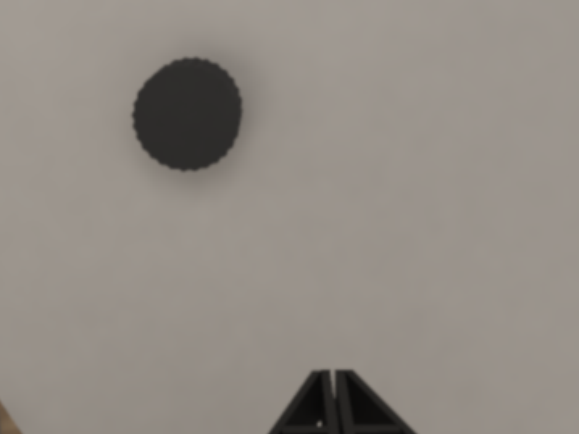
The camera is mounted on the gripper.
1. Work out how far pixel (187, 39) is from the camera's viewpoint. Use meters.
0.244 meters.
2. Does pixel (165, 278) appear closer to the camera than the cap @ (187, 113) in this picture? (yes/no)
No.
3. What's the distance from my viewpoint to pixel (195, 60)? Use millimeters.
237 millimeters.
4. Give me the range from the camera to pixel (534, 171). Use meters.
0.263 meters.
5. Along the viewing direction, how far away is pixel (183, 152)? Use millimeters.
231 millimeters.
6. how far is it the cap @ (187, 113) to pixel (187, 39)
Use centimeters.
3.3 centimeters.
